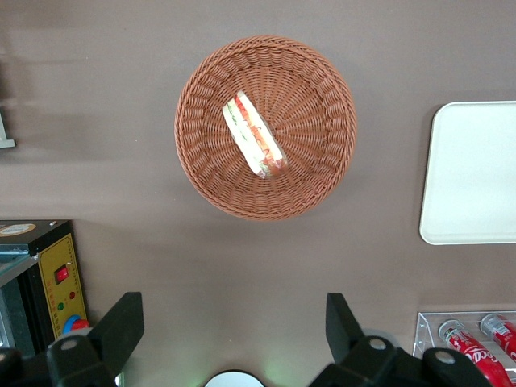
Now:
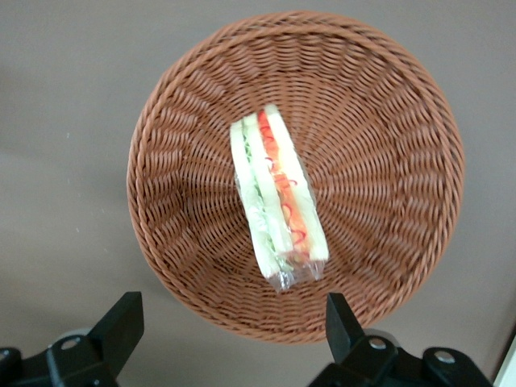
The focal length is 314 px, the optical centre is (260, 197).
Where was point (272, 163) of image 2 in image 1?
[247, 122]
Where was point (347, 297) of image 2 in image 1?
[314, 185]
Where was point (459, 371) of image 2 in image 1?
on the gripper
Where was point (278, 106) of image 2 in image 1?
[244, 90]
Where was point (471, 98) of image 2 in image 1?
[354, 51]
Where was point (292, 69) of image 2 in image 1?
[246, 67]
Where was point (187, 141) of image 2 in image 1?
[201, 124]
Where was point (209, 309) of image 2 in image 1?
[239, 210]
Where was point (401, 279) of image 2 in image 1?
[337, 165]
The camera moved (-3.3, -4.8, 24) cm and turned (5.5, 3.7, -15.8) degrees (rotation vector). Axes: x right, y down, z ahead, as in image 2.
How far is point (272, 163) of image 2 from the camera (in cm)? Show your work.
Same point in image 1: (247, 122)
Lens distortion: small
Corrected for the turn = (247, 122) rotated by (-5.5, -3.7, 15.8) degrees = (244, 149)
Disparity in x = 244 - 272 = -28 px
Pixels from centre = 244 - 260 = -16 px
Depth = (focal length · move right - pixels from centre · move ahead) / disparity = (314 · (-3.3) - (-16) · 24) / (-28) = (-1036.2 - (-384)) / (-28) = -652.2 / (-28) = 23.3 cm
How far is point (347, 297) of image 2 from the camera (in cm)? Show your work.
Same point in image 1: (314, 185)
Lens distortion: small
Corrected for the turn = (314, 185) rotated by (-5.5, -3.7, 15.8) degrees = (291, 227)
Disparity in y = 227 - 297 = -70 px
Pixels from centre = 227 - 197 = 30 px
Depth = (focal length · move down - pixels from centre · move ahead) / disparity = (314 · (-4.8) - 30 · 24) / (-70) = (-1507.2 - 720) / (-70) = -2227.2 / (-70) = 31.8 cm
